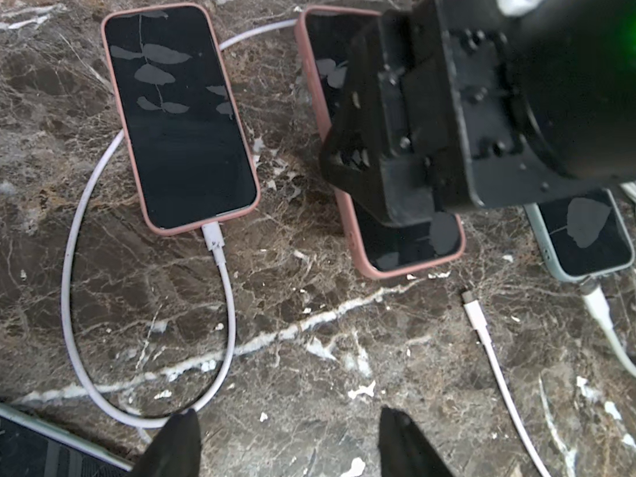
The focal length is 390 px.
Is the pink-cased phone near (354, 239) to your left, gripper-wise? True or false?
False

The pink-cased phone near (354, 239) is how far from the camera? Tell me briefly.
From the lens, the pink-cased phone near (354, 239) is about 9.1 in away.

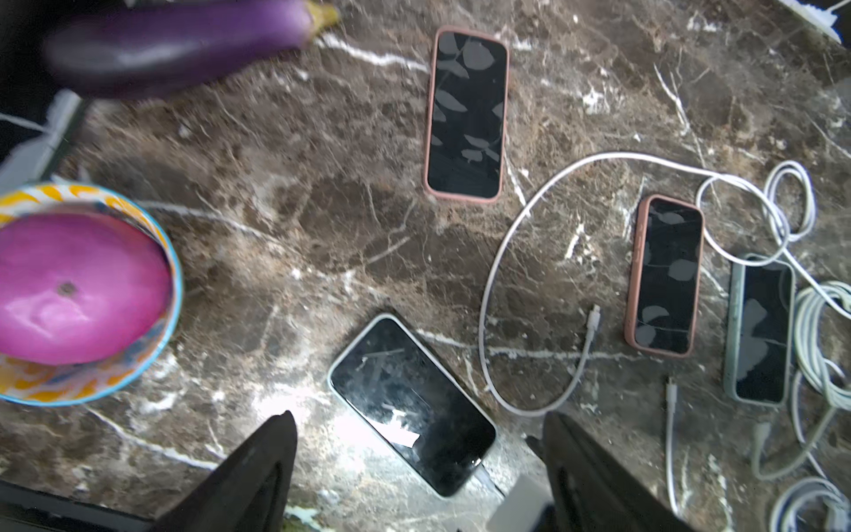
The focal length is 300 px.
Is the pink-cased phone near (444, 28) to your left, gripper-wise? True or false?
False

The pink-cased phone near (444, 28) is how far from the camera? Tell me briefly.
From the lens, the pink-cased phone near (444, 28) is about 11.4 in away.

